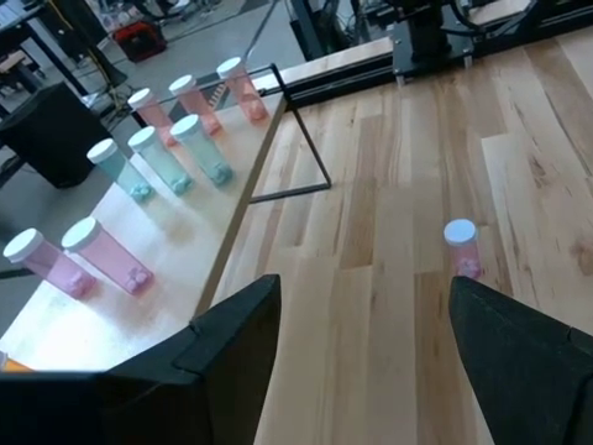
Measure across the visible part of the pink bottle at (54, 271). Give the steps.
Physical span ≈ 6.7 cm
Edges: (14, 238), (83, 295)
Span in pixels = √((83 - 14)² + (295 - 238)²) = 89 px
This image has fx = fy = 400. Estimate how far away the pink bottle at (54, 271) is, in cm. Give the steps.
Depth = focal length · physical span / span in pixels = 400 · 6.7 / 89 = 30.1 cm
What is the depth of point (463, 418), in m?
0.30
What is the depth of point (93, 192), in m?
2.79
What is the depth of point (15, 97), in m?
3.42
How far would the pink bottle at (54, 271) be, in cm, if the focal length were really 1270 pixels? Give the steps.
Depth = focal length · physical span / span in pixels = 1270 · 6.7 / 89 = 95.6 cm
